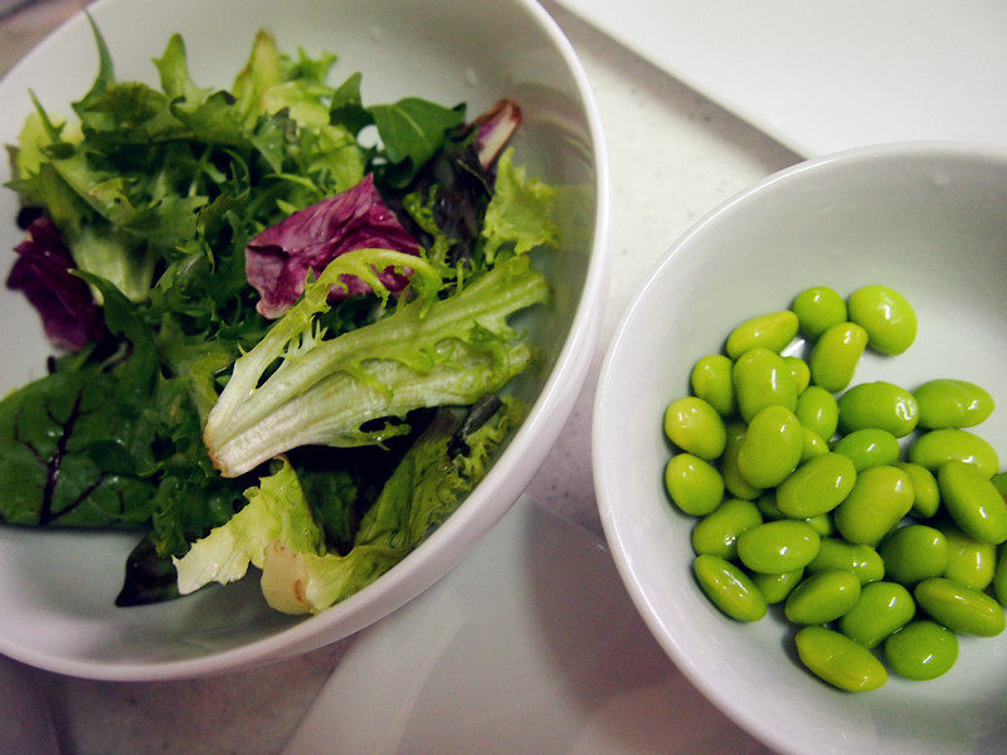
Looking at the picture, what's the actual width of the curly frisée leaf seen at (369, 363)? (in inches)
Looks like 1.1 in.
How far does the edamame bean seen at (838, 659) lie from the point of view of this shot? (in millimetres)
Around 133 mm.
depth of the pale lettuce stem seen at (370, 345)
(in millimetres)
Close to 147 mm.
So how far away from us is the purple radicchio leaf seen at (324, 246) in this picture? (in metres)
Depth: 0.155 m.
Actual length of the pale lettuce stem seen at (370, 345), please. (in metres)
0.054 m end to end.
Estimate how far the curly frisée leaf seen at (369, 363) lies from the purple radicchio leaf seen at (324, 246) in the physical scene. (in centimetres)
It's about 2.1 cm.
